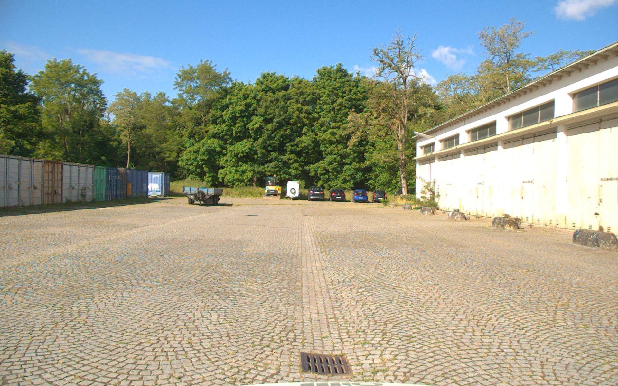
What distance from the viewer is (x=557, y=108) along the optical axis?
19882 millimetres

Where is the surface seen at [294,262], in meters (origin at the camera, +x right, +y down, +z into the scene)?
(-0.41, 1.47, 10.99)

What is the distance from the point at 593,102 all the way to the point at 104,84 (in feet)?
215

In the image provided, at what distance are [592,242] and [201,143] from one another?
62995mm

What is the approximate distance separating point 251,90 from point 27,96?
1130 inches

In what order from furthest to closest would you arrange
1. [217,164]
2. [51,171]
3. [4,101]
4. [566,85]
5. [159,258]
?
1. [217,164]
2. [4,101]
3. [51,171]
4. [566,85]
5. [159,258]

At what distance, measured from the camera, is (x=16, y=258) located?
10.9 meters

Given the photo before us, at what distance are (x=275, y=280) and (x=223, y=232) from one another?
8.76m

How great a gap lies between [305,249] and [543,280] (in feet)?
20.7

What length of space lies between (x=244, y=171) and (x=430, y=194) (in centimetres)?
3872

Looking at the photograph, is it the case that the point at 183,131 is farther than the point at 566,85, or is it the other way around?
the point at 183,131

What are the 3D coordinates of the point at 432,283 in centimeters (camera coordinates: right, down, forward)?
(189, 143, 831)

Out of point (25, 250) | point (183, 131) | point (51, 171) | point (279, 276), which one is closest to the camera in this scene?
point (279, 276)

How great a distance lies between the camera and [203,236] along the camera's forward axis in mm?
15606

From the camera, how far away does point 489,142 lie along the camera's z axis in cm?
2707

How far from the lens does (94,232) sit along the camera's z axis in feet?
53.9

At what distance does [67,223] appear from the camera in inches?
757

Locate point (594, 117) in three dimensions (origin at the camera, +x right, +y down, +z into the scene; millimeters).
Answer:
(9488, -2338, 17620)

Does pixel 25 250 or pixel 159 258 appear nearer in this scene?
pixel 159 258

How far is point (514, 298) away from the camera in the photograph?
7.17 meters

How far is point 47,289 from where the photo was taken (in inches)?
291

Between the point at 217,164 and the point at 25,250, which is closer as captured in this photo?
the point at 25,250

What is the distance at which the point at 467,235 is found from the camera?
55.4 ft
